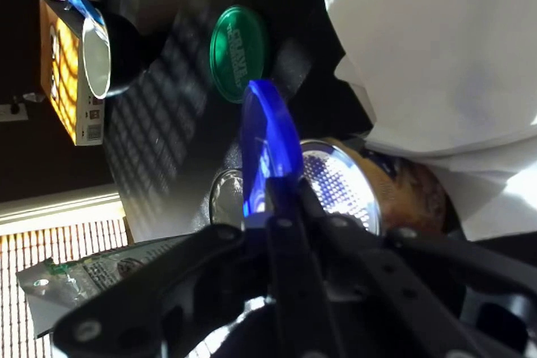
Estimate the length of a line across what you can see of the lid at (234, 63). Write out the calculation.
Actual span ≈ 8.8 cm
Edges: (226, 99), (249, 9)
Span in pixels = √((249 − 226)² + (99 − 9)²) = 93 px
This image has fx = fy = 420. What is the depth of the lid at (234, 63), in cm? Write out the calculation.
Distance = focal length × actual span ÷ span in pixels = 420 × 8.8 ÷ 93 = 39.7 cm
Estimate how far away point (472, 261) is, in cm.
10.5
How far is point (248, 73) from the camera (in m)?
0.377
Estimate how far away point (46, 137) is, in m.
1.377
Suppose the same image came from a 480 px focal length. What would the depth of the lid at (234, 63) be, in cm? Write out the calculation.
Distance = focal length × actual span ÷ span in pixels = 480 × 8.8 ÷ 93 = 45.4 cm
